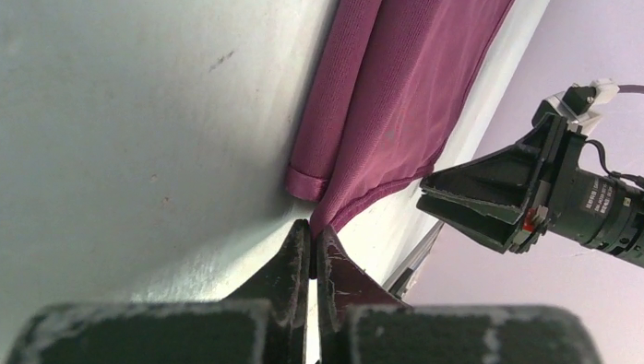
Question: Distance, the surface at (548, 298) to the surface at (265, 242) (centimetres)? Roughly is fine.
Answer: 76 centimetres

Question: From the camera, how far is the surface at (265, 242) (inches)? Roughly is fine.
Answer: 6 inches

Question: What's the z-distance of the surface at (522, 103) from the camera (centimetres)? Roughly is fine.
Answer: 68 centimetres

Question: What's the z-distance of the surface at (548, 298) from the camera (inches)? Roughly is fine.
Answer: 29 inches

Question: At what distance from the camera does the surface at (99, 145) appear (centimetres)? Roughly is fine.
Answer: 7 centimetres

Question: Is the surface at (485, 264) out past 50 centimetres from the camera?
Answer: yes

